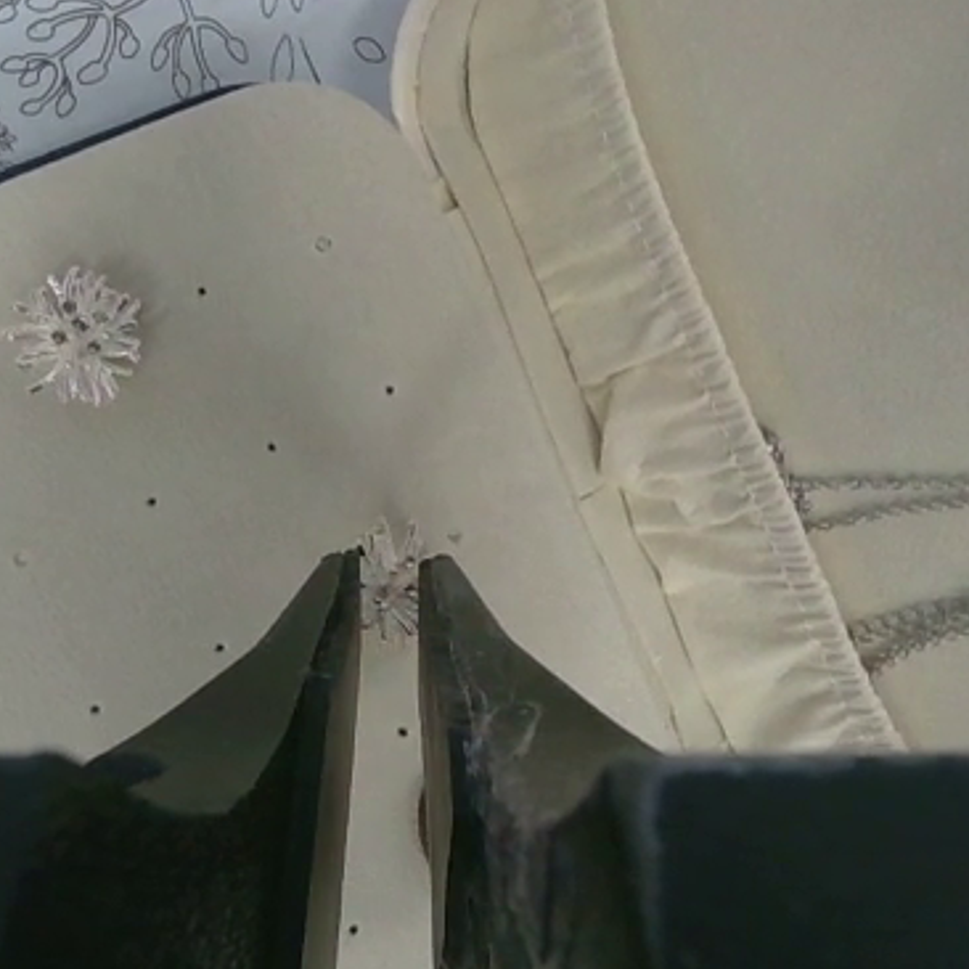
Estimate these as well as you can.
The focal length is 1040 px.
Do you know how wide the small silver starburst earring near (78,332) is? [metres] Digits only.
0.018
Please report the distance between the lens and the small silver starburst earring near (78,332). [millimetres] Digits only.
151
